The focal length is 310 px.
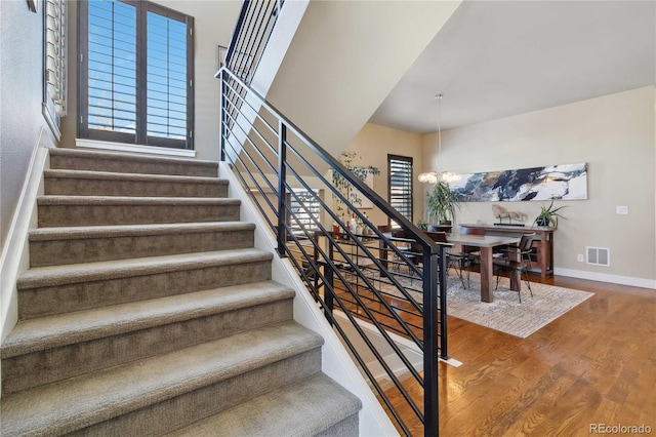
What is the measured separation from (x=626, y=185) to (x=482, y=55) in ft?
10.7

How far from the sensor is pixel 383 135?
6.74 meters

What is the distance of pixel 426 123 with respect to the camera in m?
6.56

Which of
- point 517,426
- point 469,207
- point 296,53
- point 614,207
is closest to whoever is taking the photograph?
point 517,426

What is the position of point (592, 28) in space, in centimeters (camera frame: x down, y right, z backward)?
(-192, 267, -315)

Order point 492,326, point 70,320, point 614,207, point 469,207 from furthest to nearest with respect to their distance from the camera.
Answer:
point 469,207 → point 614,207 → point 492,326 → point 70,320

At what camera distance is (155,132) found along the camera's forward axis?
3561 millimetres

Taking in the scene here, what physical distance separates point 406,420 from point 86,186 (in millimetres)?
2326

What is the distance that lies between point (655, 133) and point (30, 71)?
6.87 meters

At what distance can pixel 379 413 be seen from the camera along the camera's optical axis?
121 centimetres

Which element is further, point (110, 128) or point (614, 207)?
point (614, 207)

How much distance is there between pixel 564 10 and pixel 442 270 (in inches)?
108

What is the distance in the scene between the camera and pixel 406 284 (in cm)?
459

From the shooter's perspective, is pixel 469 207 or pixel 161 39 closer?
pixel 161 39

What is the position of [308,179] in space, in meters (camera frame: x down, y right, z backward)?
(-0.51, -0.26, -4.04)

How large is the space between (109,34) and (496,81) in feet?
15.8

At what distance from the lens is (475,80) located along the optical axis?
4.39m

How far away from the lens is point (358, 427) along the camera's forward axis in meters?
1.23

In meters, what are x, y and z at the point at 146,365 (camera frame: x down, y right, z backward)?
(0.55, -0.69, -1.18)

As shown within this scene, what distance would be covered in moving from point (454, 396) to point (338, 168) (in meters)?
1.61

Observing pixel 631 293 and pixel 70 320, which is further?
pixel 631 293

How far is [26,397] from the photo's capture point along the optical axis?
38.6 inches

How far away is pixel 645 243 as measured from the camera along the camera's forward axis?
4.61 meters
